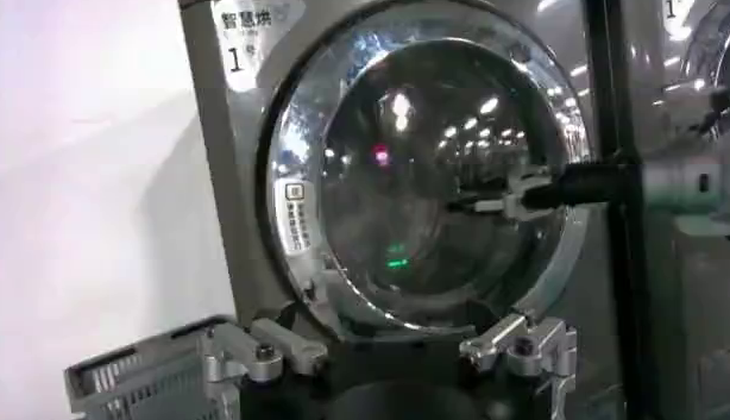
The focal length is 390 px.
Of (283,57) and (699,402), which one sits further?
(699,402)

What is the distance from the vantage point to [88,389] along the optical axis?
111.3 centimetres

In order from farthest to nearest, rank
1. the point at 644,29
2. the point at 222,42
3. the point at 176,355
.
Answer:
the point at 176,355 → the point at 644,29 → the point at 222,42

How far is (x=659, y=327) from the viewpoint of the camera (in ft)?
2.65

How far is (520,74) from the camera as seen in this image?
641mm

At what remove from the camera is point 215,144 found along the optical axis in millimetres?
559

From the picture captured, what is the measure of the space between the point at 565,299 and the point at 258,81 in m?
0.67

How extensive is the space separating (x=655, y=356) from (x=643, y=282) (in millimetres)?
158

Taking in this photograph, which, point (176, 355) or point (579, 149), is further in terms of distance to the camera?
point (176, 355)

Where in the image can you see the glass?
(473,249)

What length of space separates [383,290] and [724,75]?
83.0 centimetres

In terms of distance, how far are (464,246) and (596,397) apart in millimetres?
451

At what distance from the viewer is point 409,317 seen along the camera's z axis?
0.61 metres

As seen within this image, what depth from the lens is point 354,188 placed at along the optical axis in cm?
63.3

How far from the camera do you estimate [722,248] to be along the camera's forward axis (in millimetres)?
799

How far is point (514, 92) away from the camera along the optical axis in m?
0.66

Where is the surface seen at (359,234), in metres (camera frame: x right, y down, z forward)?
(-0.009, 0.041, 0.636)

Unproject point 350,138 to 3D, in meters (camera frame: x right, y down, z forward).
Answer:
(-0.023, -0.111, 0.617)
